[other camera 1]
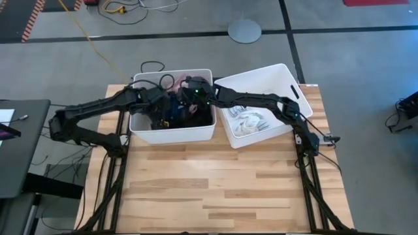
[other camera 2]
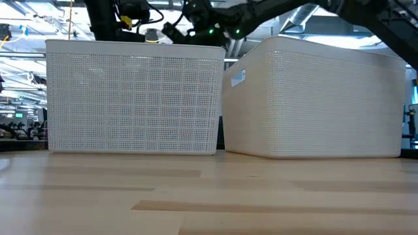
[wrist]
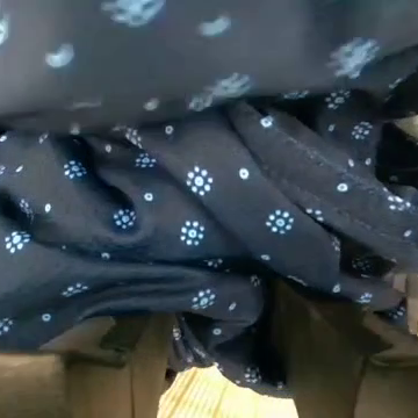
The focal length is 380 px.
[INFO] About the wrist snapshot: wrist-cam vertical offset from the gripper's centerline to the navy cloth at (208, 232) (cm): up 2.7
